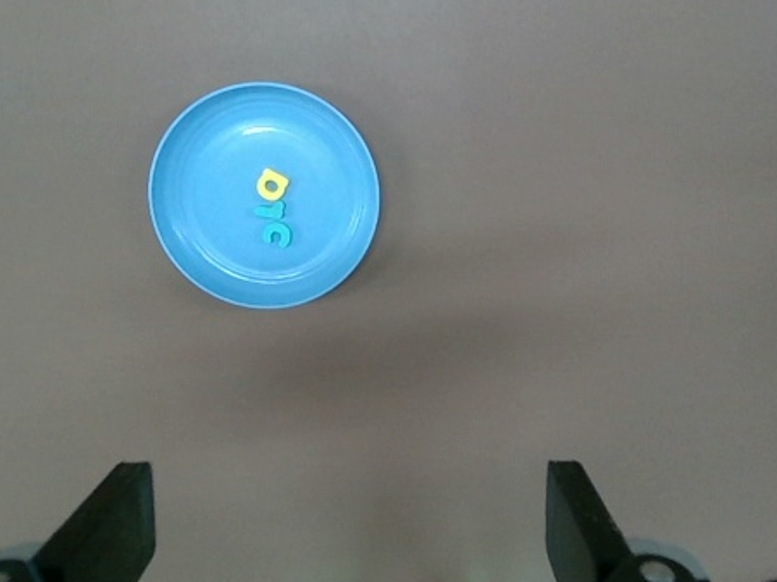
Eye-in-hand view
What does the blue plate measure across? That'd be about 7.7 inches.
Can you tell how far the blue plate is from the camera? The depth is 23.0 inches.
